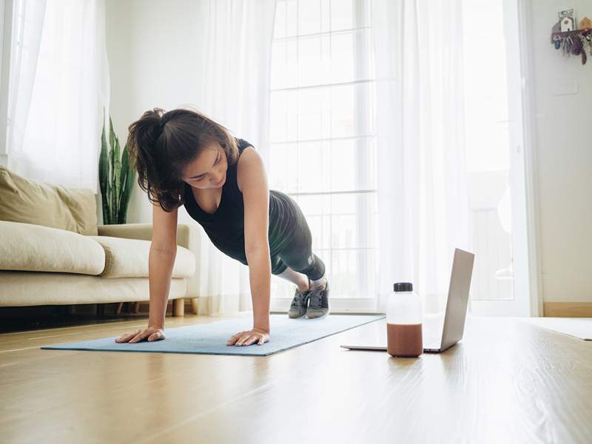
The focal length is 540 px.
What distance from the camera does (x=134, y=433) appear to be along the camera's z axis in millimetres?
577

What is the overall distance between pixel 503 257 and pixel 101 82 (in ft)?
10.9

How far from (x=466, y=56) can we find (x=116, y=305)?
313cm

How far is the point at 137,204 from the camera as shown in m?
4.25

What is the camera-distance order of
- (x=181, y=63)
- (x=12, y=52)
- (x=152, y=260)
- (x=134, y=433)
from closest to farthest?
(x=134, y=433) → (x=152, y=260) → (x=12, y=52) → (x=181, y=63)

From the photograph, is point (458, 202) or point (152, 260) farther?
point (458, 202)

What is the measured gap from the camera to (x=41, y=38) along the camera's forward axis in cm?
366

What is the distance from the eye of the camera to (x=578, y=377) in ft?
3.03

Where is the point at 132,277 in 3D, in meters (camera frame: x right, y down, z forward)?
(-0.87, 0.29, 2.86)

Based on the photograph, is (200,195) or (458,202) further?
(458,202)

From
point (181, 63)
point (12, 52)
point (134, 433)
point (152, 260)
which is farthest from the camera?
point (181, 63)

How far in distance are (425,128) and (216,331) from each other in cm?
226

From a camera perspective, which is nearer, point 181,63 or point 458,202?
point 458,202

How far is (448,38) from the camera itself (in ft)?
11.9

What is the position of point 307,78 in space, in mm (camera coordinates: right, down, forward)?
(89, -1111, 4164)

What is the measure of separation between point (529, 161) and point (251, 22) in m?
2.25

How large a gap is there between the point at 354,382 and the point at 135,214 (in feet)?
12.0

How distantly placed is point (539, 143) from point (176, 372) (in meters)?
3.21

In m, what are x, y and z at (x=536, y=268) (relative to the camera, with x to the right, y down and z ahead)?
(1.55, 0.30, 3.46)

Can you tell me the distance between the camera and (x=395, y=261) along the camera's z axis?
11.6 feet

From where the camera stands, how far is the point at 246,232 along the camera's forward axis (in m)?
1.55

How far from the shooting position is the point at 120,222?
402 centimetres

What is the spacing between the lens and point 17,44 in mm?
3477
